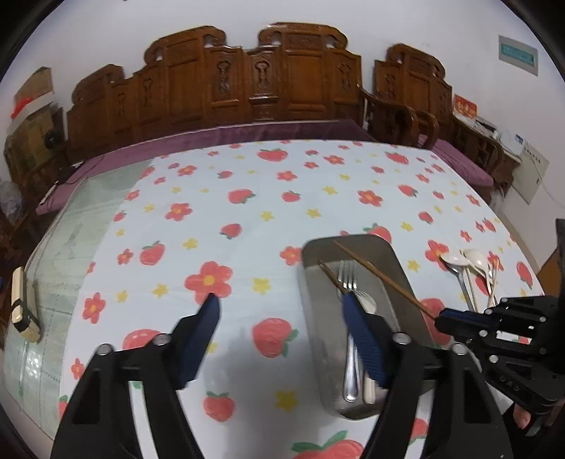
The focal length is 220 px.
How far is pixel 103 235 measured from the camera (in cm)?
35.0

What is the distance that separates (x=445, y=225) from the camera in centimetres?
37.0

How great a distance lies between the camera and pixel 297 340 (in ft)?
0.767

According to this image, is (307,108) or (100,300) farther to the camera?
(307,108)

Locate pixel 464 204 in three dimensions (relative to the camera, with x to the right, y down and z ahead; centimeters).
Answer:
(49.3, -9.5, 42.7)

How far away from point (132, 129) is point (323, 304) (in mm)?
1482

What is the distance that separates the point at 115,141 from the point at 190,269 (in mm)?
1407

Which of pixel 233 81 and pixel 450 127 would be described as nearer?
pixel 233 81

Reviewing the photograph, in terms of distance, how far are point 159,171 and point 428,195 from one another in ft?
2.348

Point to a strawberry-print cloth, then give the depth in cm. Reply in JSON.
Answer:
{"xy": [247, 212], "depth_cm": 38.6}

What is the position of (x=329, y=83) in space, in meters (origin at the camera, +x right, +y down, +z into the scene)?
(0.282, -0.922, 1.012)

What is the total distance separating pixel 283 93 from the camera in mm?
1036

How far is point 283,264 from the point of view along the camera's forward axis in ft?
1.011

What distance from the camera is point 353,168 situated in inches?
19.84

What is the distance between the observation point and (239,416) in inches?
6.69

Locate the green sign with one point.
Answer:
[518, 54]

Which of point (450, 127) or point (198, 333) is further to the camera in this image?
point (450, 127)

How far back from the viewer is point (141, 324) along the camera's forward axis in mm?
235

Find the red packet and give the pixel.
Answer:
(464, 105)

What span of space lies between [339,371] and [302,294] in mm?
110
